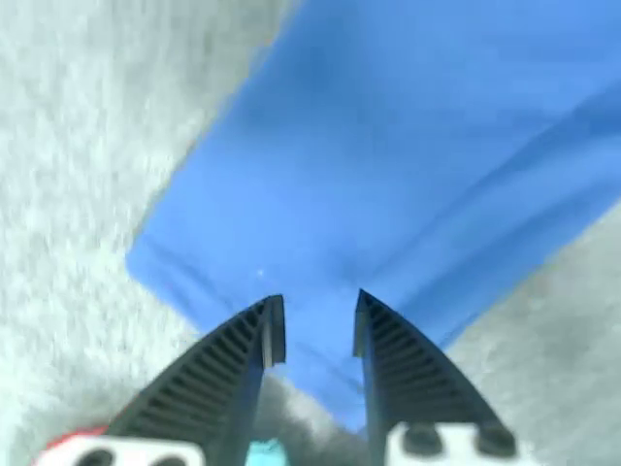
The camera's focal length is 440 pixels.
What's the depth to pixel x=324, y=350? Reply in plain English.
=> About 218 mm.
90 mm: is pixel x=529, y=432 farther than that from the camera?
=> yes
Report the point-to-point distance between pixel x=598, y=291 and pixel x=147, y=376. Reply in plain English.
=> Approximately 224 mm.
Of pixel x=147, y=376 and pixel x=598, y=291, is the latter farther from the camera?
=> no
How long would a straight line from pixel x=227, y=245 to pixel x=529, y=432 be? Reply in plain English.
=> The distance is about 175 mm.
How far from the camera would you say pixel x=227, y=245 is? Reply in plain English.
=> Depth: 208 mm.
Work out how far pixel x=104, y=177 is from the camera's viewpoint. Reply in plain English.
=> Around 205 mm.
